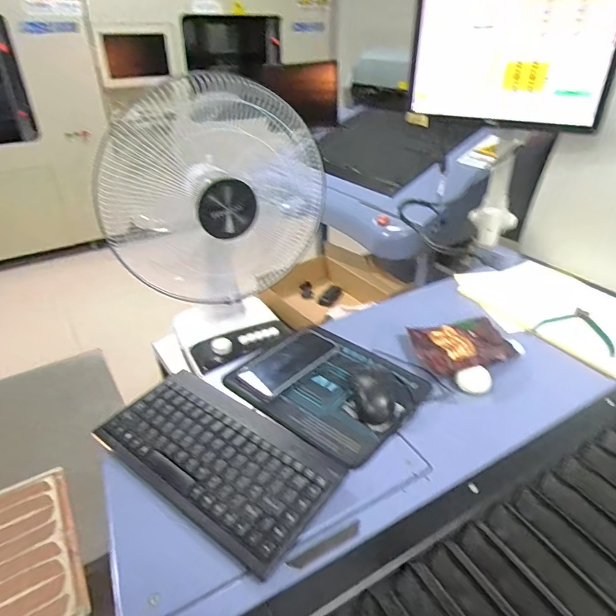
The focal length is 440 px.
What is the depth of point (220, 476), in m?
0.51
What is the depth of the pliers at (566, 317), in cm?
77.2
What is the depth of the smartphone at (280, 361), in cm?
69.5
